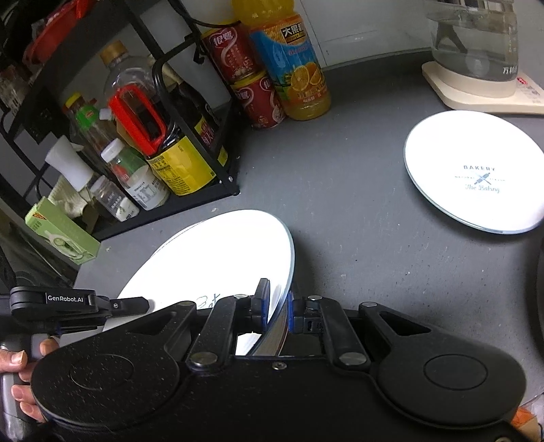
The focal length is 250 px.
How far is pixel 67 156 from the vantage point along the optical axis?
0.305 metres

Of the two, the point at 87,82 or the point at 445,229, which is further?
the point at 87,82

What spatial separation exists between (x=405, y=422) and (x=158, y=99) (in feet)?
1.078

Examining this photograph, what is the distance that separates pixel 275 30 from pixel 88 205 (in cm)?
48.5

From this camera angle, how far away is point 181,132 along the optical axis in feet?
0.887

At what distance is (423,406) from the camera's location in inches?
1.37

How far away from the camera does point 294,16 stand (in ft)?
0.824

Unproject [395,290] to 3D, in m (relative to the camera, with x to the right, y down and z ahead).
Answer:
(0.094, 0.053, 0.183)

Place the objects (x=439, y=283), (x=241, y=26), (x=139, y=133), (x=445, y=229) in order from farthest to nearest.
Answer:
1. (x=241, y=26)
2. (x=139, y=133)
3. (x=445, y=229)
4. (x=439, y=283)

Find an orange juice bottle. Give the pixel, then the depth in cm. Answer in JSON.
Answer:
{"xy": [292, 65], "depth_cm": 29.7}

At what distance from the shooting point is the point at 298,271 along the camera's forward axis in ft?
0.751

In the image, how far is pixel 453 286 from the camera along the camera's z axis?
162 millimetres

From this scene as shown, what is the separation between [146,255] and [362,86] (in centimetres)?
44.7

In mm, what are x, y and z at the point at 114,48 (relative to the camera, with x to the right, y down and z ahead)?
(-195, -207, 197)

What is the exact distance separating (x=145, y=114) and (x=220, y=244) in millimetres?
190

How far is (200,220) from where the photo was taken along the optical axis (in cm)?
33.0

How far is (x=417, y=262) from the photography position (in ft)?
0.616

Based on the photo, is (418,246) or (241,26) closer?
(418,246)
